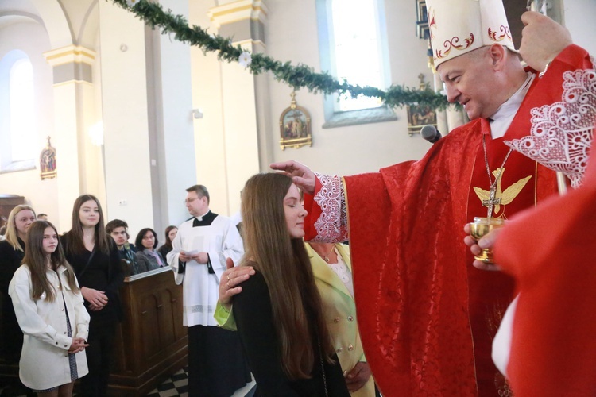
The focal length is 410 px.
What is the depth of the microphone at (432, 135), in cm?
189.6
